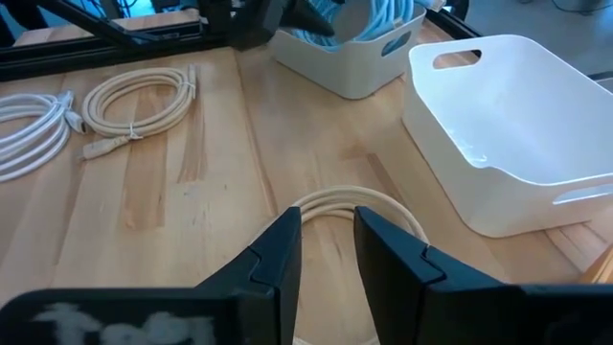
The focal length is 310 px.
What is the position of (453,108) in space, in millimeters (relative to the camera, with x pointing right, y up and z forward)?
(175, 74, 366)

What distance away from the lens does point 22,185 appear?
1.046 feet

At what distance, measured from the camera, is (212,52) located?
49.8cm

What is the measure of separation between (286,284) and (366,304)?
0.19 m

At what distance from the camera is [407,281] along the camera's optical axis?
68 mm

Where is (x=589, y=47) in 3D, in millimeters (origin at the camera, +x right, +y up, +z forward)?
(1966, 859, 2132)

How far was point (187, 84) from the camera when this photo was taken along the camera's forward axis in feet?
1.34

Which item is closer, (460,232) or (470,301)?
(470,301)

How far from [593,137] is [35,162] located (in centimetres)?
54.9

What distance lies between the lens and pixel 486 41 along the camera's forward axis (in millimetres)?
331

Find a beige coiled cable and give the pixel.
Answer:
(354, 199)

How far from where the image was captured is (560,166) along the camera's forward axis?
30.0 cm

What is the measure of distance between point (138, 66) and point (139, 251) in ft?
1.08

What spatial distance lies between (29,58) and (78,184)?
297 mm

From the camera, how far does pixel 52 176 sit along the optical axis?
0.33 meters

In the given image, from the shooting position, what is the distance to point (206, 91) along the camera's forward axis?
1.387 feet

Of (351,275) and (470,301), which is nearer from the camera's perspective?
(470,301)

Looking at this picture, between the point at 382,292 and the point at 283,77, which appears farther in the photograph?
the point at 283,77
